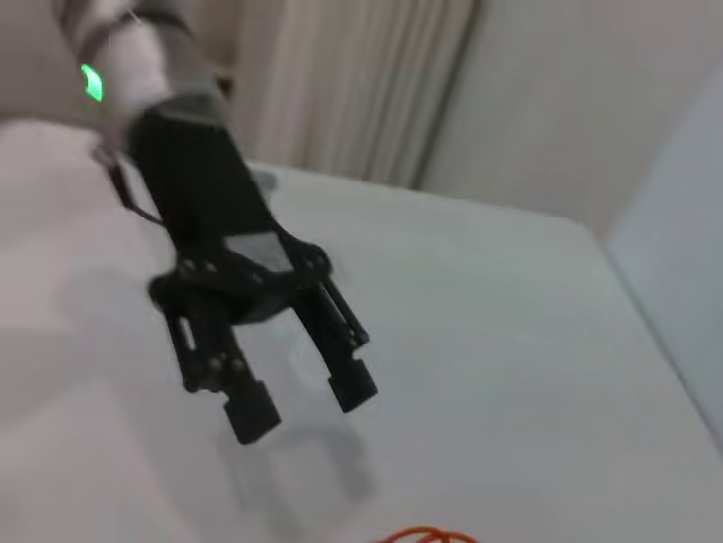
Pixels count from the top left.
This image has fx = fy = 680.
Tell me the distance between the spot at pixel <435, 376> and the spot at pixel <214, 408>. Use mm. About 162 mm
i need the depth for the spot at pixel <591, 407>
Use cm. About 51.8 cm
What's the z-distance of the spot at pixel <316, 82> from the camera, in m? About 1.249 m
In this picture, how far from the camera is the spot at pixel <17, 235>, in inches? About 19.3 in
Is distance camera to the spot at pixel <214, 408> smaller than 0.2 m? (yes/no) No
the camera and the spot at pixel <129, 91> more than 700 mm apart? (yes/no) No
